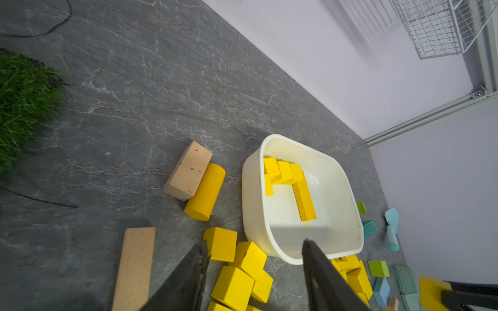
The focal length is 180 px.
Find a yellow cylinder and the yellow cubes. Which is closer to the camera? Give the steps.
Yellow cylinder: pixel (206, 192), depth ~ 20.4 cm
Yellow cubes: pixel (233, 287), depth ~ 18.2 cm
Compare the depths: 18.2 < 20.4
Closer to the camera: yellow cubes
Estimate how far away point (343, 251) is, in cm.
28.0
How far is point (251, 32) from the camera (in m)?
0.465
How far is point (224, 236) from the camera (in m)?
0.196
